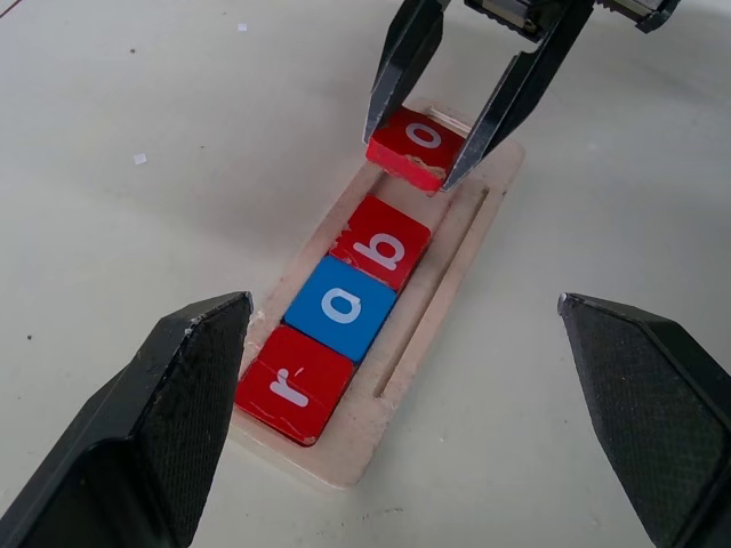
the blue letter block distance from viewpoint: 0.166 meters
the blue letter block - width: 0.032 meters
